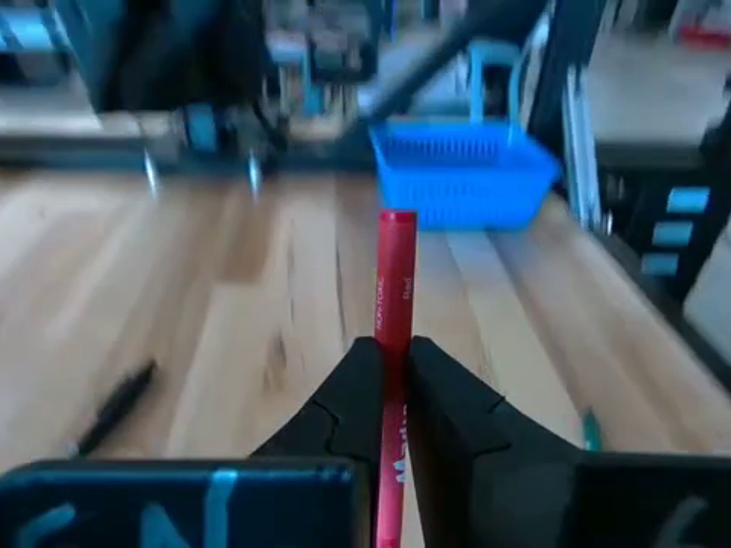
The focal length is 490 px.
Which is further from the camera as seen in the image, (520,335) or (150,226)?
(150,226)

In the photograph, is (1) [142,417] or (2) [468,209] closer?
(1) [142,417]

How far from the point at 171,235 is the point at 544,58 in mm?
395

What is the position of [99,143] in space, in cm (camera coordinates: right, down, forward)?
(-29.7, -14.6, 54.0)

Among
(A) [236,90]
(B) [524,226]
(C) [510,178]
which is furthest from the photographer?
(B) [524,226]

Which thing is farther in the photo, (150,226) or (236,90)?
(150,226)

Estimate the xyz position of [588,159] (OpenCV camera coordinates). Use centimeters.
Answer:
(21.3, -11.0, 47.7)

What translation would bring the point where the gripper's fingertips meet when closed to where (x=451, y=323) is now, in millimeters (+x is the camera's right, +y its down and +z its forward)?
(52, 14, 229)

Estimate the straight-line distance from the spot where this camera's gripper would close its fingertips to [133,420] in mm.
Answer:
207

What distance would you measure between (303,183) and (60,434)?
335mm

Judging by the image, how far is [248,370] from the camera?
293 mm

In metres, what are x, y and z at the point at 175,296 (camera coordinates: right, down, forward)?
(-0.136, 0.016, 0.349)

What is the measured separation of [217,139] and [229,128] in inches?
0.74

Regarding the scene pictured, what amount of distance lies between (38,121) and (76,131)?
0.082 meters

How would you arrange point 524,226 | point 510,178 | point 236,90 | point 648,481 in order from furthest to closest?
point 524,226, point 510,178, point 236,90, point 648,481

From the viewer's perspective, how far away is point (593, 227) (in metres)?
0.460

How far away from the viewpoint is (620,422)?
0.274 m

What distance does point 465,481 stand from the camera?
60 millimetres

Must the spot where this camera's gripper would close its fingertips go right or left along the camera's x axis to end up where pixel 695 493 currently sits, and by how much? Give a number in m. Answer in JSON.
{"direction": "right", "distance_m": 0.017}

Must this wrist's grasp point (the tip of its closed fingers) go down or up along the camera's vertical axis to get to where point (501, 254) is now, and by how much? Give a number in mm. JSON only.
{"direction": "up", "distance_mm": 36}

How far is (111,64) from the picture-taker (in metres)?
0.229

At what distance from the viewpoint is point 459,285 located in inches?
14.78

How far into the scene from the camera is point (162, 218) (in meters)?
0.442

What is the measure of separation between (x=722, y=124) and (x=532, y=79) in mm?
255

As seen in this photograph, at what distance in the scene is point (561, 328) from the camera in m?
0.339

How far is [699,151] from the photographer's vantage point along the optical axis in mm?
580

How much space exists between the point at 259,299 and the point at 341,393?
28.5 cm
